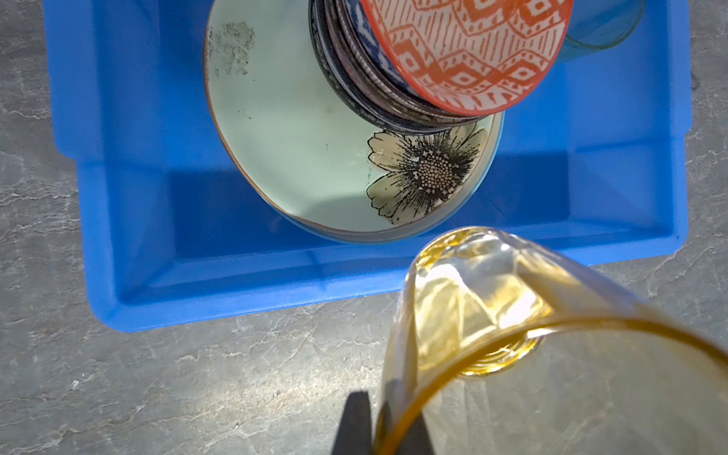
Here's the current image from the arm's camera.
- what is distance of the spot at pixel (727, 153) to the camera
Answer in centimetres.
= 39.5
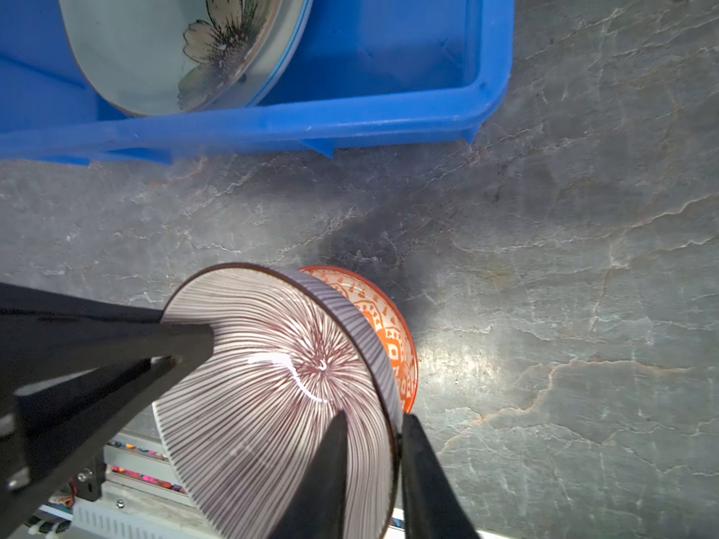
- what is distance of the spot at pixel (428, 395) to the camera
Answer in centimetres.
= 24.1
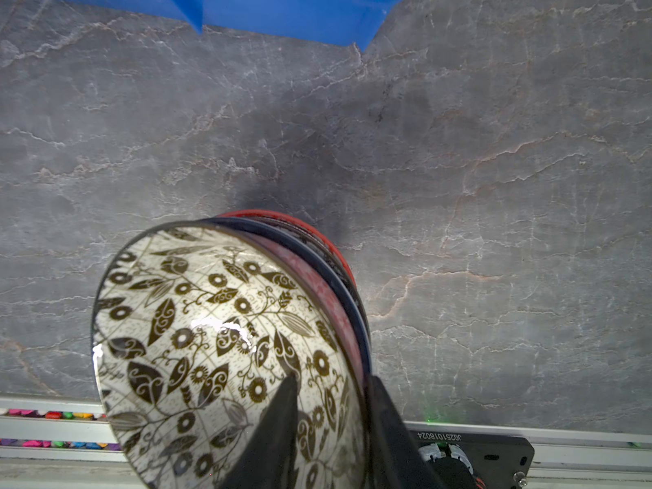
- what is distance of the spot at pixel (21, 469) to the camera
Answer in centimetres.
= 25.2
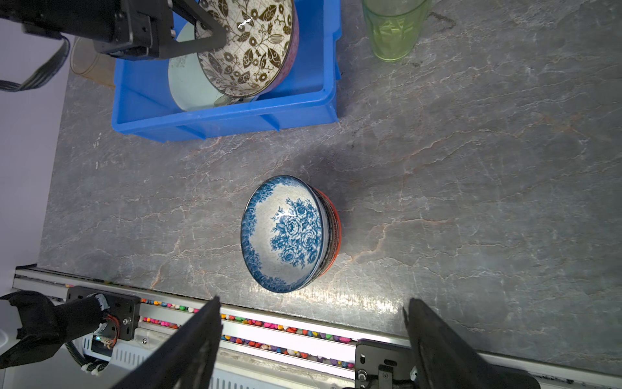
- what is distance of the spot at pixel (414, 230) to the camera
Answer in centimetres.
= 29.4
